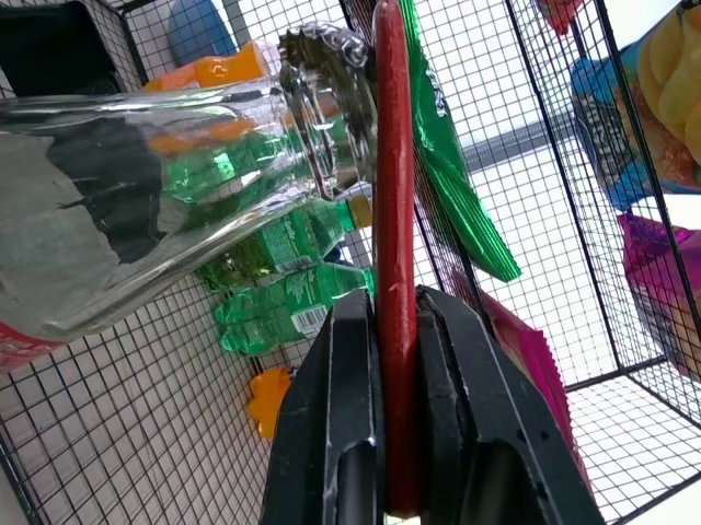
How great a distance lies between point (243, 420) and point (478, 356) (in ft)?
1.070

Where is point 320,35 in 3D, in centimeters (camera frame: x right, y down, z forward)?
(-0.5, -4.8, 9.0)

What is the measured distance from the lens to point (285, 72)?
0.099 m

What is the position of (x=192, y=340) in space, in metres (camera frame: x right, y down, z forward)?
(-0.114, 0.059, 0.320)

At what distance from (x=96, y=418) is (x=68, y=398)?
0.063 ft

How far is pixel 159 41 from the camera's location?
0.438 meters

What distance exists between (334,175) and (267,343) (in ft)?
0.923

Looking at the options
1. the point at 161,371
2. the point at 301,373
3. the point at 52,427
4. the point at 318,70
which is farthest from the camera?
the point at 161,371

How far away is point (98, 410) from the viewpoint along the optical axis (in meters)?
0.211

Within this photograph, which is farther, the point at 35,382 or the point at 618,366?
the point at 618,366

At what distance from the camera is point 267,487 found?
0.185 feet

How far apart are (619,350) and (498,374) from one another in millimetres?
508

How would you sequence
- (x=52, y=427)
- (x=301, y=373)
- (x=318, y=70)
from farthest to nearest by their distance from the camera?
(x=52, y=427)
(x=318, y=70)
(x=301, y=373)

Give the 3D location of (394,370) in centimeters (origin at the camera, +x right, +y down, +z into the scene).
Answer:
(0.8, 1.7, 6.7)

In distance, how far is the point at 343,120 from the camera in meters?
0.096

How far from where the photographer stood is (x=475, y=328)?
0.073m

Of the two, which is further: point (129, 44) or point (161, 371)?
point (129, 44)

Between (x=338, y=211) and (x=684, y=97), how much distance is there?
0.243 m

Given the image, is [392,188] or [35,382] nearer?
[392,188]

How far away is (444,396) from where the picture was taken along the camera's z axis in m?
0.062

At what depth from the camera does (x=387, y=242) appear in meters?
0.071

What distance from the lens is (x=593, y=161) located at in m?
0.377

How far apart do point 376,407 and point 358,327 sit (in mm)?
16
